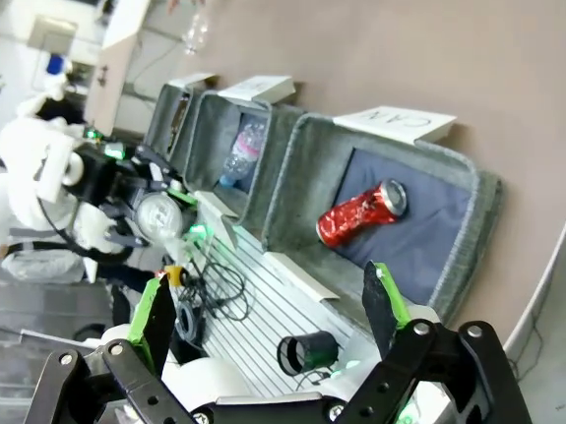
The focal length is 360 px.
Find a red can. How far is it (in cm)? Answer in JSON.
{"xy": [361, 212], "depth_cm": 46.6}
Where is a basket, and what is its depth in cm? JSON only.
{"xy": [455, 259], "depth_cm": 30.5}
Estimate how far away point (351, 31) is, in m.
0.57
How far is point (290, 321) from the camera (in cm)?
78.7
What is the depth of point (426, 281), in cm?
41.0
